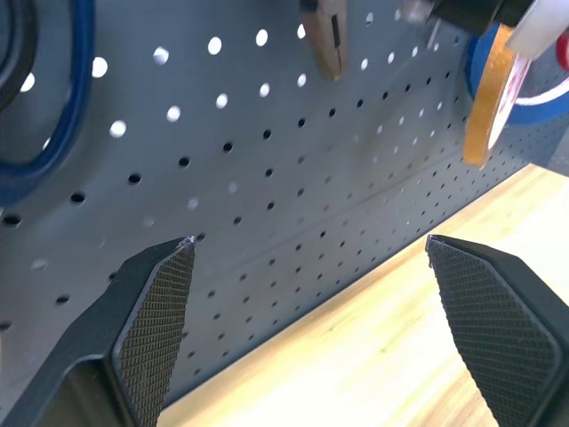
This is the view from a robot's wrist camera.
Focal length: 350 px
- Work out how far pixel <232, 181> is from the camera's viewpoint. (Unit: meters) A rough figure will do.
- 0.19 meters
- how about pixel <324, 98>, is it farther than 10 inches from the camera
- Nope
